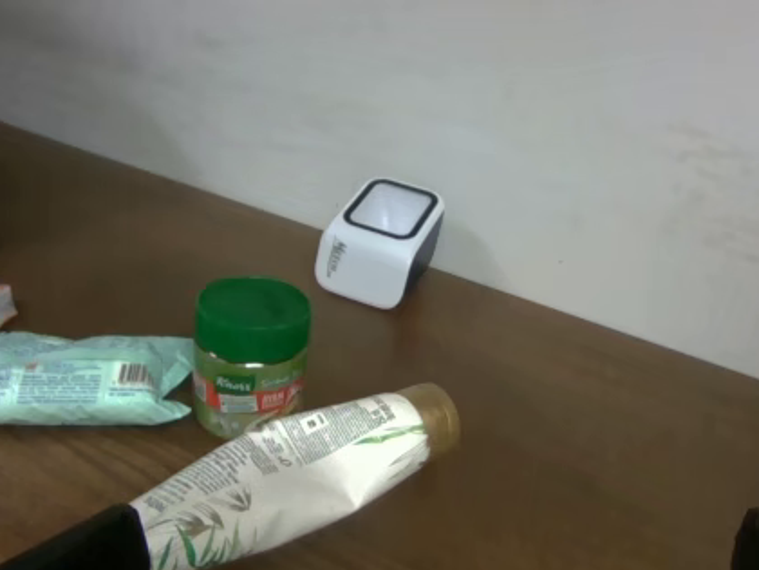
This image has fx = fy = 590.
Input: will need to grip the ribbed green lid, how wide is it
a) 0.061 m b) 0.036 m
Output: a
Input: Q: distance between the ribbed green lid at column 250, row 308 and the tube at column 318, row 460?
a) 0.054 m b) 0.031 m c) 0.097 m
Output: c
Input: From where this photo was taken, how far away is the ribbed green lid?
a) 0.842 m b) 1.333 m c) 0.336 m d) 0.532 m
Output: c
